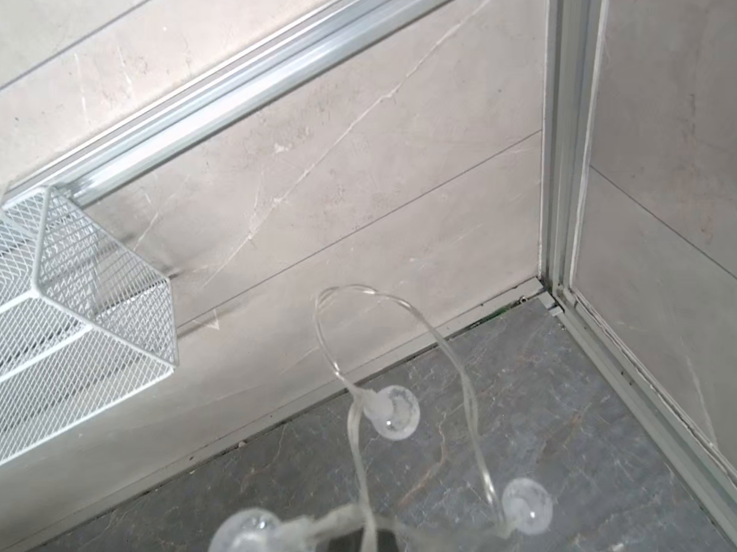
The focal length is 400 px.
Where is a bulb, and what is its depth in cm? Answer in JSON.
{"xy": [528, 504], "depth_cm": 45.6}
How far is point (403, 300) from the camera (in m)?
0.538
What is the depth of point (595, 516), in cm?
43.2
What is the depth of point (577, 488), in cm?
45.0
